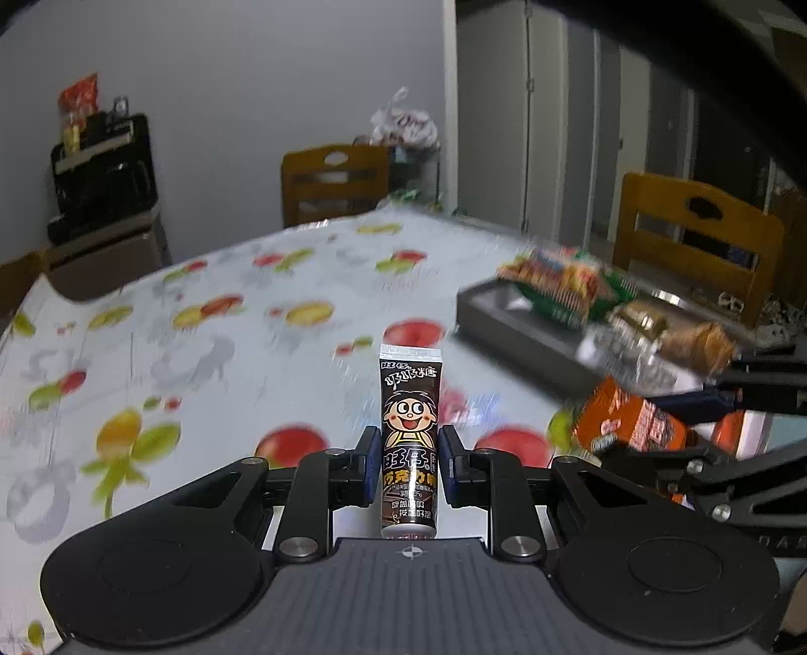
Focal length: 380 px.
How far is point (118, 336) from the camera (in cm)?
39.7
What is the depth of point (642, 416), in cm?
15.9
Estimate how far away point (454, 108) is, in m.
1.606
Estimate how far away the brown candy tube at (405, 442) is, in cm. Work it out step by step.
Actual size ≈ 2.0 cm
Edges: (382, 442), (436, 442)
Size in the image = 436 − 382 = 54 px
Depth = focal length × actual size ÷ size in the image = 380 × 2.0 ÷ 54 = 14.1 cm
